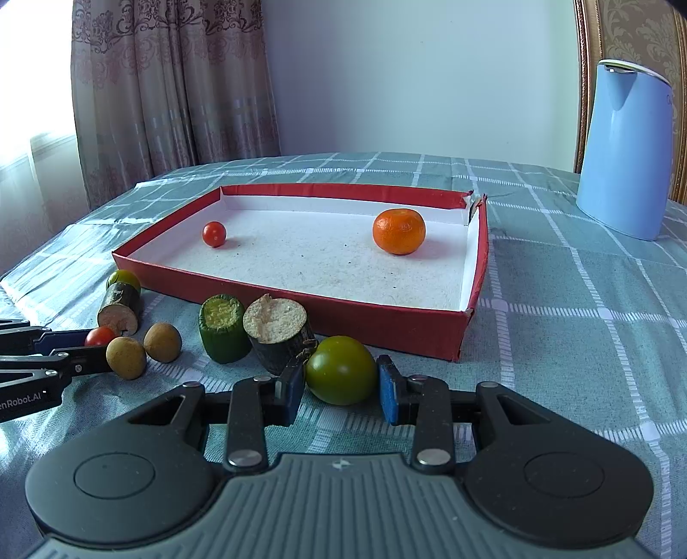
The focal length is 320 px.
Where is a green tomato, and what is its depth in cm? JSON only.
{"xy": [341, 370], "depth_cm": 12.4}
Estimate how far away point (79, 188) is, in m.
0.700
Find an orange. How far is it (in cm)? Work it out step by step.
Location: (399, 231)
Edges: (372, 231), (425, 231)
Size in the image = 425 − 372 = 53 px
Actual size ≈ 4.5 cm
Depth = focal length × actual size / size in the image = 320 × 4.5 / 53 = 27.2 cm
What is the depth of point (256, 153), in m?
1.285
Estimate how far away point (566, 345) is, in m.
0.165
